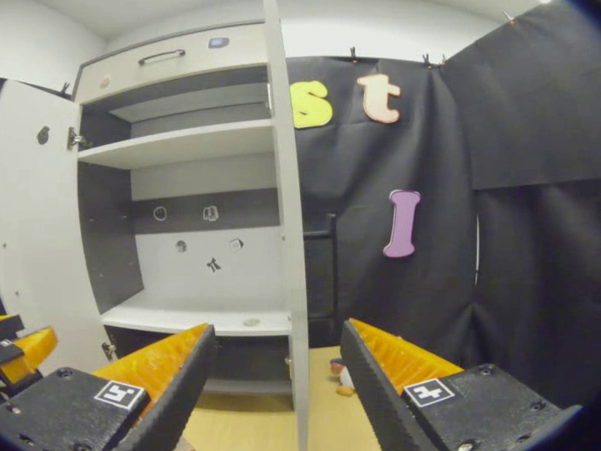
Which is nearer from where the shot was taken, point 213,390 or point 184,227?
point 213,390

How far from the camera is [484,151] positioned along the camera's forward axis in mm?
858

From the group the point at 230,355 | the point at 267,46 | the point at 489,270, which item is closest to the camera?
the point at 267,46

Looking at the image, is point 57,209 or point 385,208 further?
point 385,208

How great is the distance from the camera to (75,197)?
0.437 meters

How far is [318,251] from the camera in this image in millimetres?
1035

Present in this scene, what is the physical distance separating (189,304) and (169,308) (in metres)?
0.057

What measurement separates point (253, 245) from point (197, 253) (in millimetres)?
175

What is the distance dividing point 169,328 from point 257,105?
28.84 inches

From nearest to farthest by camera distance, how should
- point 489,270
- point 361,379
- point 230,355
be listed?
point 361,379
point 230,355
point 489,270

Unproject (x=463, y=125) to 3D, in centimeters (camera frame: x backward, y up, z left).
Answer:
(-95.2, 49.7, -74.8)

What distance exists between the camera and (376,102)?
0.990 meters

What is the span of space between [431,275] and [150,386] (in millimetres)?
1137

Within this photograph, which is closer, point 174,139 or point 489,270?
point 174,139

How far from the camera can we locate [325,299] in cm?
104.6

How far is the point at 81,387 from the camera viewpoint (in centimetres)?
5.0

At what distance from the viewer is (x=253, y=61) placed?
0.443 meters

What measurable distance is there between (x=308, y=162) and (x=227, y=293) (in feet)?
2.062

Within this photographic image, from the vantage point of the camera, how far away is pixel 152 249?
2.398 ft

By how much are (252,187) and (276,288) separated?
34.0 centimetres

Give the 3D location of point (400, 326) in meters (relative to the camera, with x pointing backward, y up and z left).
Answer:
(-1.039, -0.499, -0.451)

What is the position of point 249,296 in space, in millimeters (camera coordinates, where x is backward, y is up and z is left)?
(-725, -230, 141)

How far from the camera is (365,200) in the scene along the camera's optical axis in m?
1.015
